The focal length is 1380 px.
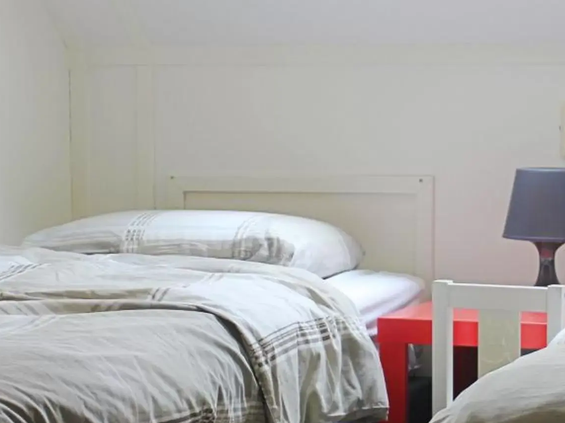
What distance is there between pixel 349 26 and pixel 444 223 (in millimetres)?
563

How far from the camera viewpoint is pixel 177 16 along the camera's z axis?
12.3 ft

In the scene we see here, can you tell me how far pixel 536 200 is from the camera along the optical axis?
125 inches

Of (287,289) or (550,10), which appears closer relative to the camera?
(287,289)

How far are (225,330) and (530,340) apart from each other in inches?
30.4

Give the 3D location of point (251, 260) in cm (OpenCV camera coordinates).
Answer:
(-7, 11, 318)

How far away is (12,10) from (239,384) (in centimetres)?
172

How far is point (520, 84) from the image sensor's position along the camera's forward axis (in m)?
3.46

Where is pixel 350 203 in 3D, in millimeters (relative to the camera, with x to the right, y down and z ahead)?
(179, -21, 3645)

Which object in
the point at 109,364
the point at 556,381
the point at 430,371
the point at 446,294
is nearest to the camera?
the point at 556,381

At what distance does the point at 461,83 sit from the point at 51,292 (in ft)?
4.52

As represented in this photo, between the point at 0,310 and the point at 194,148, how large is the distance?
4.72ft

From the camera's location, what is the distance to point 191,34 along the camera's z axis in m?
3.78

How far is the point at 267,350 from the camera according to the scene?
246 centimetres

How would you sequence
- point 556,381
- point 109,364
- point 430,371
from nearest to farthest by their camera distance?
point 556,381
point 109,364
point 430,371

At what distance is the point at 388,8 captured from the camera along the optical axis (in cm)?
350

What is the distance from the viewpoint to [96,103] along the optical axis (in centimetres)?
394

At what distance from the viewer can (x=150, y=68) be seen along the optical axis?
12.7 feet

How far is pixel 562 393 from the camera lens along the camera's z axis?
1443 millimetres

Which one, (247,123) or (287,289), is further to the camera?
(247,123)

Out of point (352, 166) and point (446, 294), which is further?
point (352, 166)

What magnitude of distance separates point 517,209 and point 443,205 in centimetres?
37

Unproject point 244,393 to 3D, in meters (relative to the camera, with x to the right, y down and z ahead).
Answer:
(-0.07, 0.31, 2.38)
